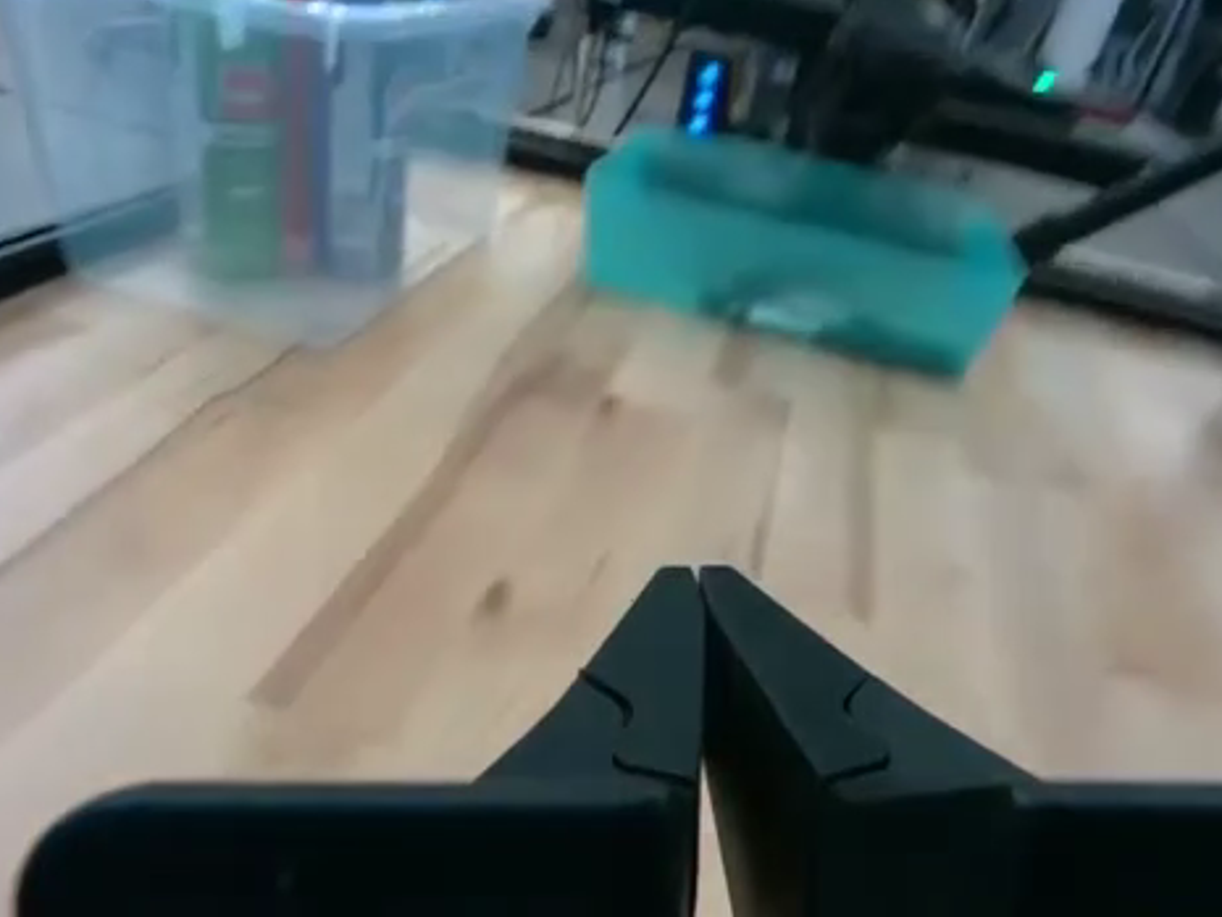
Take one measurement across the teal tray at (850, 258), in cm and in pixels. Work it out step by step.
Actual size ≈ 24.6 cm
Edges: (586, 192), (1012, 299)
Apparent size = sqrt((1012 - 586)^2 + (299 - 192)^2) = 439 px
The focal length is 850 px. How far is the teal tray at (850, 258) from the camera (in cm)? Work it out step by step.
Depth = focal length * actual size / apparent size = 850 * 24.6 / 439 = 47.6 cm
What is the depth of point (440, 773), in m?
0.226
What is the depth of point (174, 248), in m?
0.388
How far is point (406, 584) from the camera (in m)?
0.282
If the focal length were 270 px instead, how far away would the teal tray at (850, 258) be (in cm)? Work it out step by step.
Depth = focal length * actual size / apparent size = 270 * 24.6 / 439 = 15.1 cm
